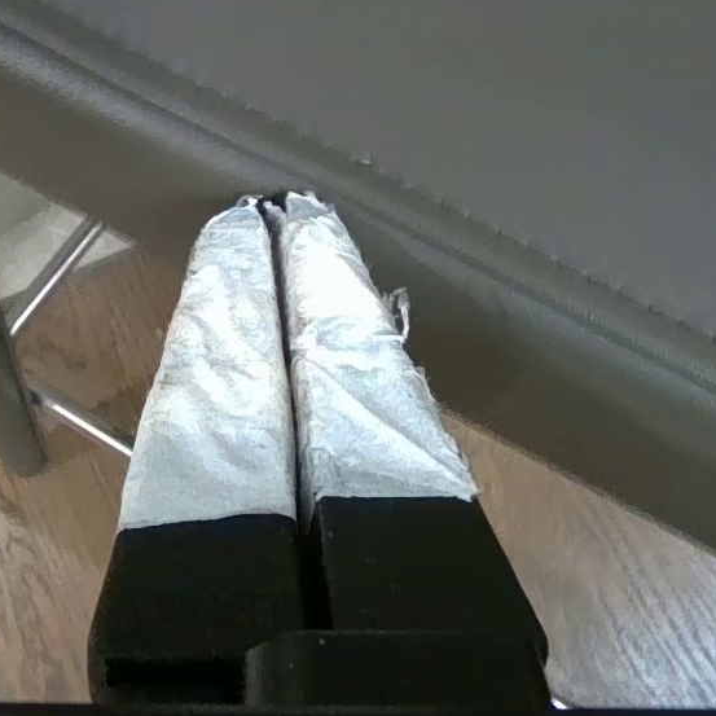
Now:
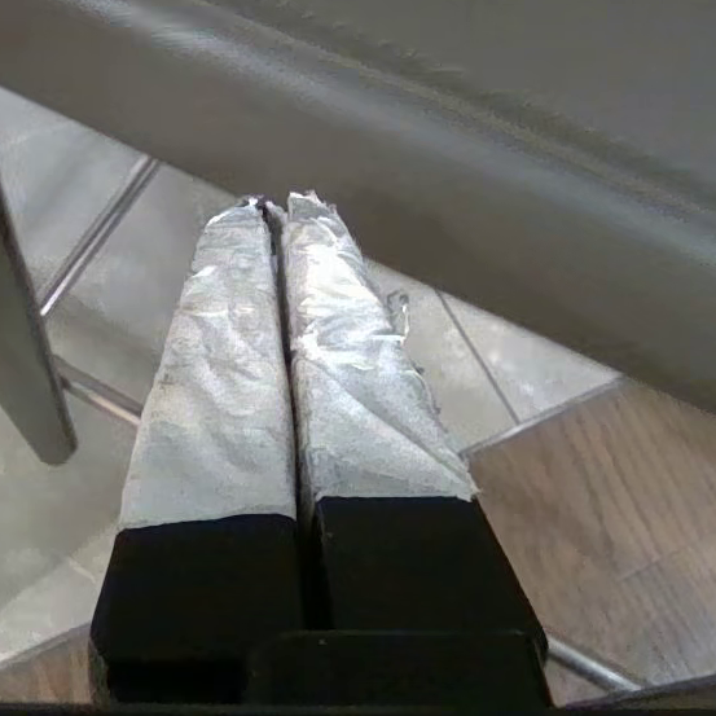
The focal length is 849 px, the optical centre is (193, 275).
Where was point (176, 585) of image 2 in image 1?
on the gripper
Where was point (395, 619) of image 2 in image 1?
on the gripper
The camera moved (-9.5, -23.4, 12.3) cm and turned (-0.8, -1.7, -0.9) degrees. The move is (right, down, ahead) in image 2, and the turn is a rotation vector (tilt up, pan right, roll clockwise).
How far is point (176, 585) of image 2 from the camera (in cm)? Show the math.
In image 1: it moves with the camera, so can't triangulate
Depth by eye ~ 7.8 cm
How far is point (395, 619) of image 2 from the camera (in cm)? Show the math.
In image 1: it moves with the camera, so can't triangulate
Depth by eye ~ 7.4 cm
